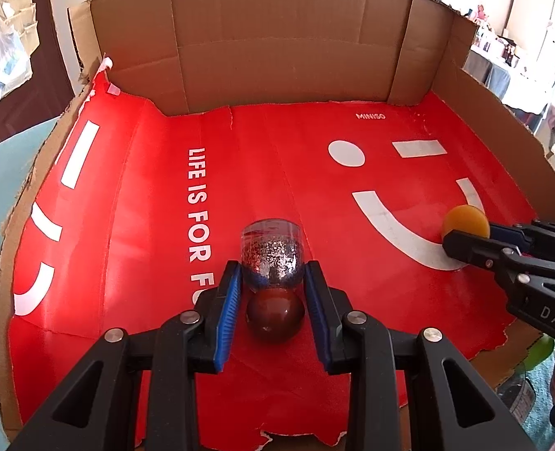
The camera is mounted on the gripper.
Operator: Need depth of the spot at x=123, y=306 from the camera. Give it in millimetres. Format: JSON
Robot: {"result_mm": 108}
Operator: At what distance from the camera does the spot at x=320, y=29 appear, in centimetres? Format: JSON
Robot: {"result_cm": 16.8}
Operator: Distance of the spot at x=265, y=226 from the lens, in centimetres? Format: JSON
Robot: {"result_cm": 11.8}
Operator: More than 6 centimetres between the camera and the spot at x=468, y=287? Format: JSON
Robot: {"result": true}
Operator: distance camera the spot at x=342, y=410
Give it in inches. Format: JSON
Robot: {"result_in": 3.7}
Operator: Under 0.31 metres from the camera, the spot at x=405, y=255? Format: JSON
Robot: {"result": true}
